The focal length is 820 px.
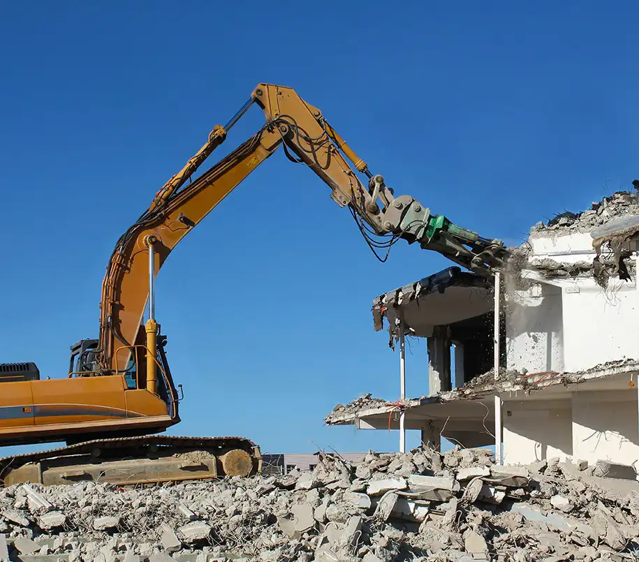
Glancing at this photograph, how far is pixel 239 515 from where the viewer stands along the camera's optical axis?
1022 cm

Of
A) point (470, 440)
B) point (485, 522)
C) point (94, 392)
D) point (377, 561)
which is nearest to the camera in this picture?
point (377, 561)

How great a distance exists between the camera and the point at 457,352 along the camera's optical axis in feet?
85.7

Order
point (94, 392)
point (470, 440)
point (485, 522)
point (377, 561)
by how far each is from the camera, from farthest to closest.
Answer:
point (470, 440)
point (94, 392)
point (485, 522)
point (377, 561)

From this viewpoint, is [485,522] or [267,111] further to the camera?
[267,111]

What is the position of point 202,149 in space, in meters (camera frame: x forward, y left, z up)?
(16.31, 2.31, 2.60)

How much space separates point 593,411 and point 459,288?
16.1 ft

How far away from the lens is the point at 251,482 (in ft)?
41.1

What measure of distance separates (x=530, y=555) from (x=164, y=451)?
6.88 m

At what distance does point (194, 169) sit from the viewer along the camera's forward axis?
53.2 feet

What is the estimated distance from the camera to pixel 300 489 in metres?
11.1

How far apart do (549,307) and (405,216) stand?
4.36 metres

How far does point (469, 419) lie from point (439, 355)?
2206mm

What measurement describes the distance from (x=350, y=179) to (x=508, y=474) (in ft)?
25.3

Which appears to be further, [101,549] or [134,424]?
[134,424]

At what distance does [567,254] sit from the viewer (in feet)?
61.3

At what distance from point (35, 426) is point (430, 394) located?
12.1 meters

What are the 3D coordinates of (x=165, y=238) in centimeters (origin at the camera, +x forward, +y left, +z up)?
(1567, 293, 81)

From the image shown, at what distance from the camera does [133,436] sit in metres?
14.4

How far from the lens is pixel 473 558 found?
32.1ft

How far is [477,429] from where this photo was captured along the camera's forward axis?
1053 inches

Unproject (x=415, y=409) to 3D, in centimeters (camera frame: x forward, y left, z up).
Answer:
(2380, -278, -371)

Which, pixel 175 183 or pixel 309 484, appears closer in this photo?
pixel 309 484
